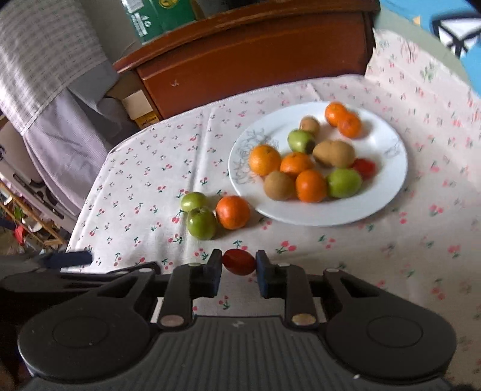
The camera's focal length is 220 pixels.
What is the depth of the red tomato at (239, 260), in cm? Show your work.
Physical size ≈ 1.6 cm
Opposite edges: (236, 274), (242, 249)
Size in pixels = sqrt((242 - 236)^2 + (274 - 249)^2) = 26 px
Distance from the camera = focal length * physical size / size in pixels = 220 * 1.6 / 26 = 13.5 cm
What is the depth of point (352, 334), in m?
0.047
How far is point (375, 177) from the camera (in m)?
0.191
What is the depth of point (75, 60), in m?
0.395
